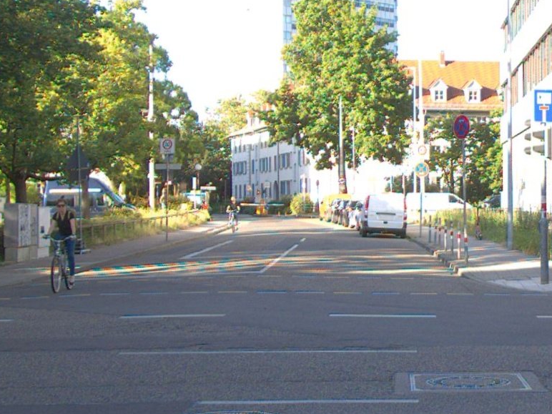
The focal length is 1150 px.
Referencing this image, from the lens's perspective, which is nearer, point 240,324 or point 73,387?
point 73,387

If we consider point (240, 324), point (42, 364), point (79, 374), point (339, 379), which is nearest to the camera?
point (339, 379)

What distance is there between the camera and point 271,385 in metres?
9.86

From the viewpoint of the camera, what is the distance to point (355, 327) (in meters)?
14.5

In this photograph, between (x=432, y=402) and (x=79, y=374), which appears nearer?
(x=432, y=402)

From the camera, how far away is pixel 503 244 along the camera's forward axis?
1414 inches

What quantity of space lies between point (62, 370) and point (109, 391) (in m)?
1.58

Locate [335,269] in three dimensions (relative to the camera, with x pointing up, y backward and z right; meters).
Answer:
(-1.42, -27.67, 1.43)

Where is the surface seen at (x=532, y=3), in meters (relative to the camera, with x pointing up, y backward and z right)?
(10.31, -60.13, 13.53)

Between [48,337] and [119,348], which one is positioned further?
[48,337]

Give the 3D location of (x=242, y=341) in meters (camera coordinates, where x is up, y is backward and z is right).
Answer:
(-1.43, -13.18, -0.36)

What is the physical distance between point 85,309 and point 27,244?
14.6 m

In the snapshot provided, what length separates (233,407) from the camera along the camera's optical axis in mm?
8864

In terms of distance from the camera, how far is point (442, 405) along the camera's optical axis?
8.65 metres

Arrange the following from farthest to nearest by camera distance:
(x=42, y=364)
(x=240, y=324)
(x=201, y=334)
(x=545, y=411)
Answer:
1. (x=240, y=324)
2. (x=201, y=334)
3. (x=42, y=364)
4. (x=545, y=411)

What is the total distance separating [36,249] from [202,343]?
68.9 feet

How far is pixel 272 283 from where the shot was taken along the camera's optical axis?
22739 mm

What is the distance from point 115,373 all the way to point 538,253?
21.5m

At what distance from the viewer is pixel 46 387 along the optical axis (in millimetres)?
10144

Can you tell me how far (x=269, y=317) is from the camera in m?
16.0

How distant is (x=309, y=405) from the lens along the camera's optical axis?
28.9 ft

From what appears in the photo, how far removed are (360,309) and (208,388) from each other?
7419 mm

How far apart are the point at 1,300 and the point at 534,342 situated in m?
10.9
